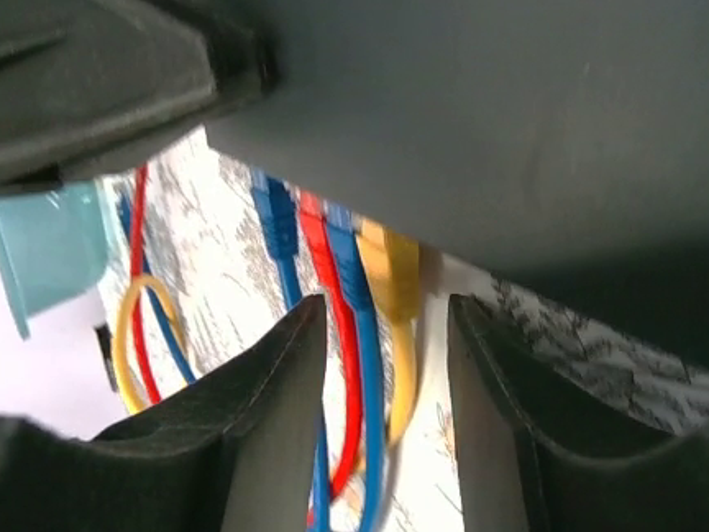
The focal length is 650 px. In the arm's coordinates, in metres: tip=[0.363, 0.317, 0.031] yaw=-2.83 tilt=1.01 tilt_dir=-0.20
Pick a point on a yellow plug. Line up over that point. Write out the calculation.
Yellow plug: at (389, 256)
Spot straight below the gripper: (395, 307)
Gap right in the picture ≈ 0.000 m
Gap up in the picture ≈ 0.014 m
Picture right, in the arm's axes = (cos(yaw), sin(yaw)) = (cos(-2.83), sin(-2.83)) = (-0.952, -0.307)
Picture up, in the arm's axes = (-sin(yaw), cos(yaw)) = (0.307, -0.952)
Move = gap right * picture right + gap up * picture up = 0.000 * (-0.952, -0.307) + 0.014 * (0.307, -0.952) = (0.004, -0.013) m
Target = tip + move = (0.363, 0.317) + (0.004, -0.013) = (0.367, 0.304) m
Length of the move = sqrt(0.004^2 + (-0.013)^2) = 0.014 m
Lined up before the move (within 0.02 m)? 0.014 < 0.02, so yes
